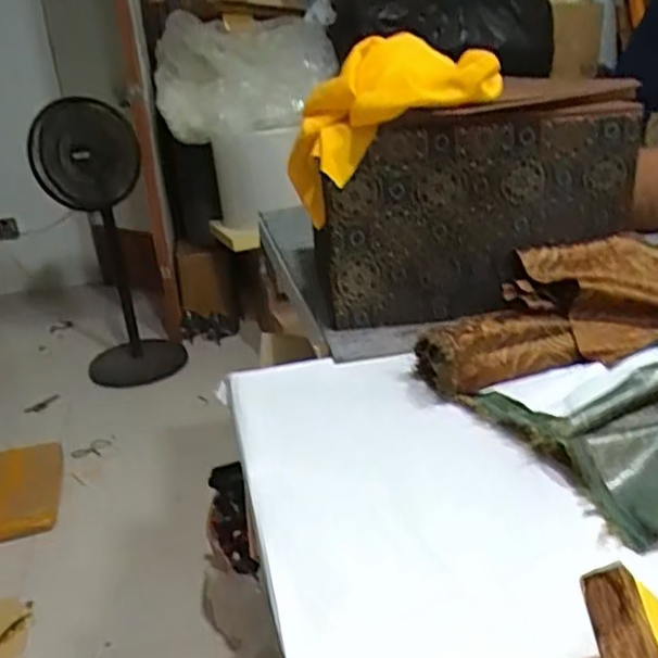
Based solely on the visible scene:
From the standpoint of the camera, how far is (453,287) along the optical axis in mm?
843

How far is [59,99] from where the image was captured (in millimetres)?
1725

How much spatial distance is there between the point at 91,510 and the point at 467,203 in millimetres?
1424

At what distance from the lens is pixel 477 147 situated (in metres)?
0.769

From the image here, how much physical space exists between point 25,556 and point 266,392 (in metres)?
1.212

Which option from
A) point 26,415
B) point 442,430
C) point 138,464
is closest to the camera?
point 442,430

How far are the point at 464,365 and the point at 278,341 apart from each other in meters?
0.691

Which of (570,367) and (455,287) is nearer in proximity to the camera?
(570,367)

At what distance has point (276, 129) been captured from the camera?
2.035 metres

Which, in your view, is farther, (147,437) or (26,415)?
(26,415)

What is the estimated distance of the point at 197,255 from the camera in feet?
7.781

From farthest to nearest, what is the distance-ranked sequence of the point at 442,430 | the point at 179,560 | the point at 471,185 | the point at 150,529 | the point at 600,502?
the point at 150,529 → the point at 179,560 → the point at 471,185 → the point at 442,430 → the point at 600,502

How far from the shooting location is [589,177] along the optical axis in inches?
31.42

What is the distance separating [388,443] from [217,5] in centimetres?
139.4

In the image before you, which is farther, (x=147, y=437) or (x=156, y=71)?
(x=147, y=437)

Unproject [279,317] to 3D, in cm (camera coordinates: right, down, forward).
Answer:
(-16.5, -3.8, 228.5)

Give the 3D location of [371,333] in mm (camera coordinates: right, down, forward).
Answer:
(52, 6, 821)

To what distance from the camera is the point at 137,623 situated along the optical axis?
4.644 ft

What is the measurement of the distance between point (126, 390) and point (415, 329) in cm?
170.7

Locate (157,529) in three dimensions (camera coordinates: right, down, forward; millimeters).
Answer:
(-431, 505, 1721)

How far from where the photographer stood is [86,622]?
1.450m

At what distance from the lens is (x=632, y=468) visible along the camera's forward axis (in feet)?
1.793

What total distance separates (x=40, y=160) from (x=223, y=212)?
2.281ft
